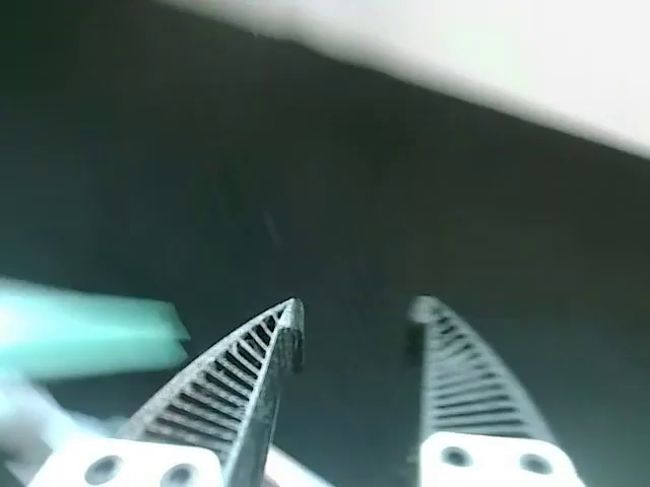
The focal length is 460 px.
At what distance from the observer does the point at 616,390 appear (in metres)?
0.306

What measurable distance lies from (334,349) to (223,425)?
243 millimetres

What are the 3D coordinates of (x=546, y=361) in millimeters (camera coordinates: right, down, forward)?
(154, 84, 316)

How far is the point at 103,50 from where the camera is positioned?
60.0 cm

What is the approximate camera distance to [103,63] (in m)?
0.585

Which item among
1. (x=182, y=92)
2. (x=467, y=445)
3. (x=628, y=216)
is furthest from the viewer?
(x=182, y=92)

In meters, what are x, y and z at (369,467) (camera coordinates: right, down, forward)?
(0.029, 0.140, 0.284)

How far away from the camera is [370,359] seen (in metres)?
0.319

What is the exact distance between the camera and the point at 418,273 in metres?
0.365

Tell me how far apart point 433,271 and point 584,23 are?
0.313 meters

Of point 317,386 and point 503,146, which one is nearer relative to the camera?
point 317,386

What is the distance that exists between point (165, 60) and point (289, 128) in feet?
0.682

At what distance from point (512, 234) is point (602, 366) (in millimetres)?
120

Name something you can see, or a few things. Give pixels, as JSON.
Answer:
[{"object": "pouch", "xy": [81, 334]}]

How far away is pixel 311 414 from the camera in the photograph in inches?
11.87

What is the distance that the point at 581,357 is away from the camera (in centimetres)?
31.7

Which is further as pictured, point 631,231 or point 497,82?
point 497,82

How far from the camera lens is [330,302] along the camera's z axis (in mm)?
352
